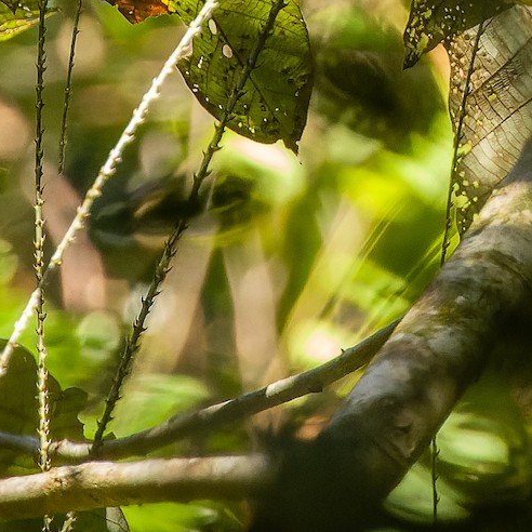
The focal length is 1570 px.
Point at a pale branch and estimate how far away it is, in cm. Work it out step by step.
Position in the image: (249, 400)
Edges: (62, 457), (395, 328)
Span in the image = sqrt((395 - 62)^2 + (457 - 328)^2) = 357 px
Real span: about 26.5 cm
Distance = focal length * real span / span in the image = 1570 * 26.5 / 357 = 116.5 cm
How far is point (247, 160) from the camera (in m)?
1.97
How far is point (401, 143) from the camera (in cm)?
189.4
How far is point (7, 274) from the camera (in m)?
1.87
